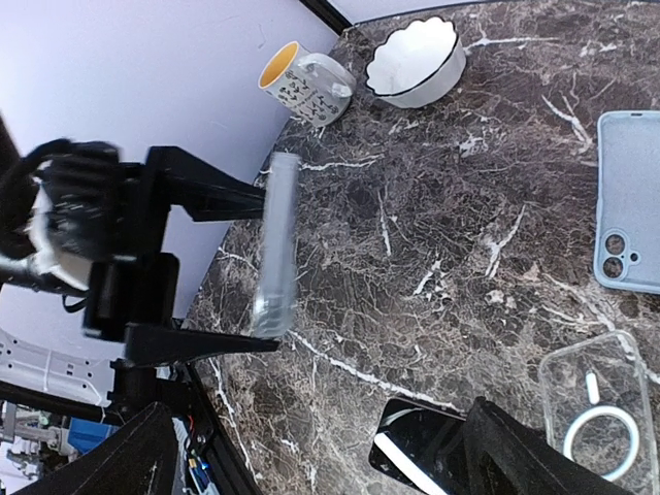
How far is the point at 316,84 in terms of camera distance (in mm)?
461

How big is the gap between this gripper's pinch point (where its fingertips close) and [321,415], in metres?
0.276

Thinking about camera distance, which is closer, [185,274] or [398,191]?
[398,191]

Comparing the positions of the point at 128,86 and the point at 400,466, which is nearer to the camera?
the point at 400,466

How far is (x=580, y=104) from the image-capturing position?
248 mm

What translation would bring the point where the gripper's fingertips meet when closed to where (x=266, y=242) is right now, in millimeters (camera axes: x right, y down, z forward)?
(-19, -54, 31)

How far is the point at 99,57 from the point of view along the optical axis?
0.456m

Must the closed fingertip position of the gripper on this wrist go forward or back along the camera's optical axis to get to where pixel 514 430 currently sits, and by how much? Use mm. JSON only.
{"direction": "back", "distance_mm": 23}

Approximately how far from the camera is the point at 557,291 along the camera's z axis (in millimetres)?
225

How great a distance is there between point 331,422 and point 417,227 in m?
0.215

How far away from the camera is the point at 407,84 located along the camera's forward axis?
16.51 inches

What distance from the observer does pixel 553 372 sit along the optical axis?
206 millimetres

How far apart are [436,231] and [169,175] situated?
0.244 meters

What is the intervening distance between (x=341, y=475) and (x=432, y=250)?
0.775 ft

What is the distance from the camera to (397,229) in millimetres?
361

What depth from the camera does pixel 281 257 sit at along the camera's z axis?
123mm

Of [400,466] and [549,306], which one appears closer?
[549,306]

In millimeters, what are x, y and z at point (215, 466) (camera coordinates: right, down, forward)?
(-152, 315, 430)

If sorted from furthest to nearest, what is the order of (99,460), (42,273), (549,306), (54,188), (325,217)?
(325,217) > (549,306) > (42,273) > (54,188) > (99,460)

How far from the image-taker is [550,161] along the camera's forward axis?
25.9 centimetres

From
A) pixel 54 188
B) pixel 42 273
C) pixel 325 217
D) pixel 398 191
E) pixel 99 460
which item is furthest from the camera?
pixel 325 217

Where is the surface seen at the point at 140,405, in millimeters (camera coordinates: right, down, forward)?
(-256, 224, 426)

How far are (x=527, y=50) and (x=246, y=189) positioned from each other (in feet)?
1.152

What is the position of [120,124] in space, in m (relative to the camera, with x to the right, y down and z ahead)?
(-0.345, -0.214, 0.518)

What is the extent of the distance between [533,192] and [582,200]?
0.045 metres

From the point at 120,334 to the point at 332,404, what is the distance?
238 millimetres

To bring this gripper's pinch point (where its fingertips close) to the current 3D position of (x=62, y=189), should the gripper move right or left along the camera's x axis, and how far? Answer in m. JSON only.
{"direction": "left", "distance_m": 0.082}
